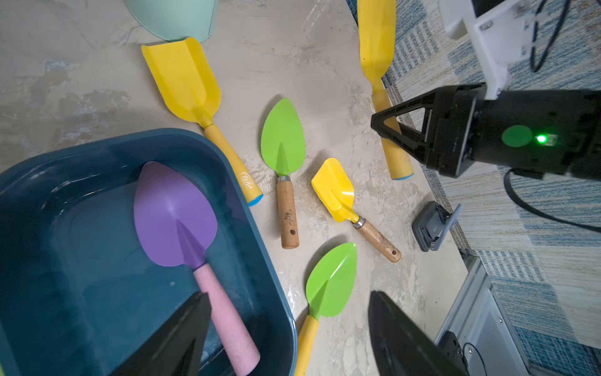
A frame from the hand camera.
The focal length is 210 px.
Compute the x-y correction (gripper frame, no approach) needed to point the gripper at the pink handle located at [238, 345].
[A] left by 5 cm, then up by 13 cm [B] right by 5 cm, then up by 13 cm [C] right by 5 cm, then down by 13 cm [D] left by 5 cm, then down by 13 cm
=> D
Align with the yellow shovel located at [176, 60]: left or right?
[A] right [B] left
=> B
is the purple shovel located at [174, 214] more right than the gripper fingers
[A] No [B] Yes
=> A
